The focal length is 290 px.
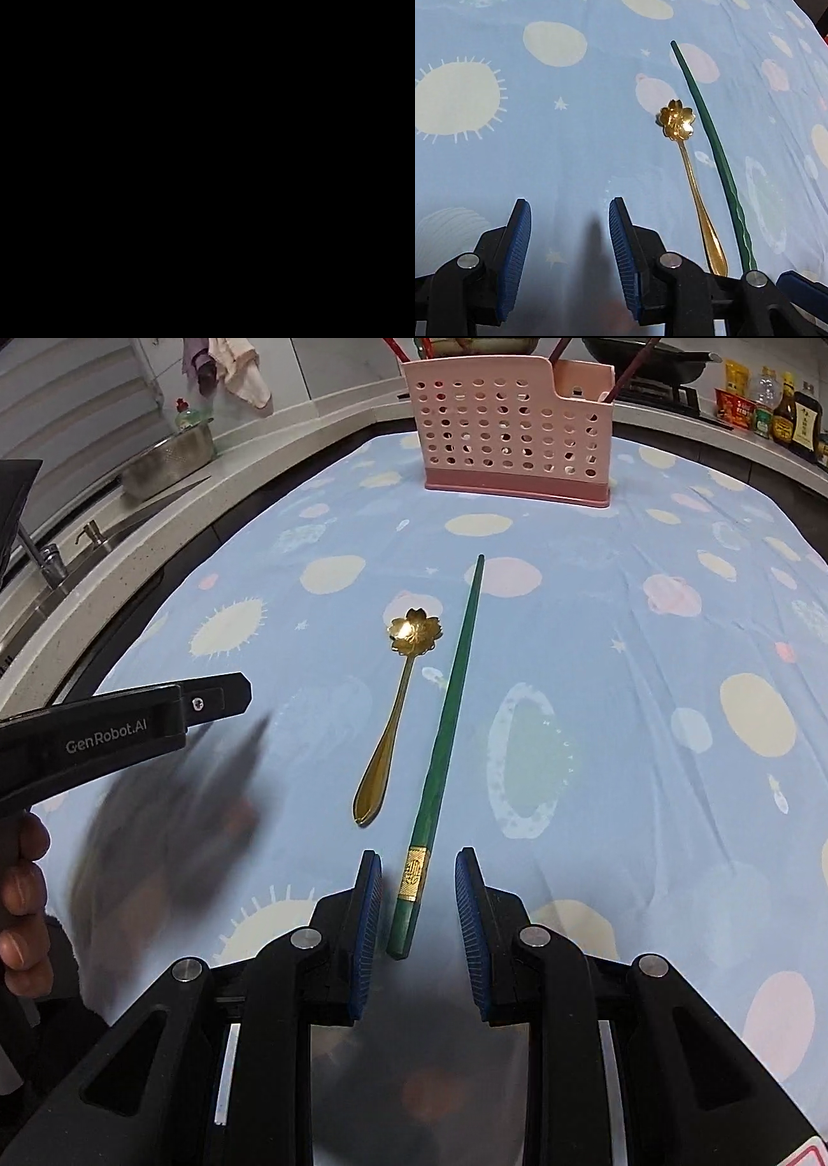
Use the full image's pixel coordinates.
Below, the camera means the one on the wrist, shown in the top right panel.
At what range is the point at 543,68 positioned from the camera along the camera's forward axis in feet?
0.606

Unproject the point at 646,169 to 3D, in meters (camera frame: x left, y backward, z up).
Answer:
(-0.016, -0.175, -0.001)

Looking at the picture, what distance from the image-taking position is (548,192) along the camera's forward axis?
15.0 centimetres

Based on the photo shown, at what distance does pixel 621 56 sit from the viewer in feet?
0.695

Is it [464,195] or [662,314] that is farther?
[464,195]

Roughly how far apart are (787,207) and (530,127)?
0.194 meters

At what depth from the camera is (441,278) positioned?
66mm

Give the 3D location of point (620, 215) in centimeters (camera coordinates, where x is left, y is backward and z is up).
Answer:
(0.0, -11.1, -1.8)

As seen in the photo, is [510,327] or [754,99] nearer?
[510,327]

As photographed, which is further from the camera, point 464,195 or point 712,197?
point 712,197

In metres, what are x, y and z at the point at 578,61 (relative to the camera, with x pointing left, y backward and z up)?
(0.029, -0.197, 0.076)

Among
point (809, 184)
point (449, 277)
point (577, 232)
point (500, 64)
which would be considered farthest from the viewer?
point (809, 184)

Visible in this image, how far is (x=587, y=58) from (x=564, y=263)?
0.142m

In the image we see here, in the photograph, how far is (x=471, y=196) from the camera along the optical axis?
13.5 cm

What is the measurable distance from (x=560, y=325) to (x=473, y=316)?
69 millimetres

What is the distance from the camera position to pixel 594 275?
0.139 meters

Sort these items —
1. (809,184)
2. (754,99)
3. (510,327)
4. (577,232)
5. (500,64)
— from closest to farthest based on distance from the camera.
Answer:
(510,327) < (577,232) < (500,64) < (809,184) < (754,99)

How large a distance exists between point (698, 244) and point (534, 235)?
0.093 metres

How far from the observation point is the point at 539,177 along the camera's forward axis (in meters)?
0.152

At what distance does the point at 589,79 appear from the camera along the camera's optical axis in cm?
19.2

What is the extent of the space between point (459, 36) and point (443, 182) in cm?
11.7

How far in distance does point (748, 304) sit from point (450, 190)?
141 millimetres

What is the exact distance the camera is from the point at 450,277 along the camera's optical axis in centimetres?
6.7
